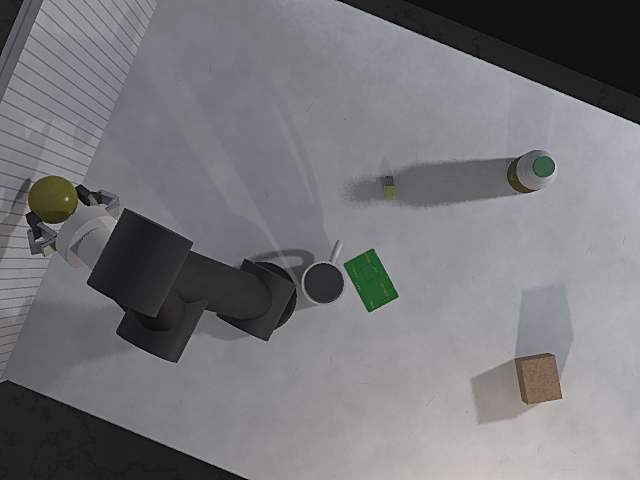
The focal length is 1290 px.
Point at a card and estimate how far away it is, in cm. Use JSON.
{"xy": [371, 280], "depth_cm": 199.9}
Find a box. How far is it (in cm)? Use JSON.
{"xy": [538, 378], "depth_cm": 193.9}
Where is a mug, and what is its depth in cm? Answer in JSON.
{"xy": [324, 280], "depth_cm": 199.6}
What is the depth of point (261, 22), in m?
2.007
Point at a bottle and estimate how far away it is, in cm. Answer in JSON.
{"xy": [531, 172], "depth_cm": 184.6}
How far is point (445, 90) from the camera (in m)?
2.006
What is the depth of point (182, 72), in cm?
200.6
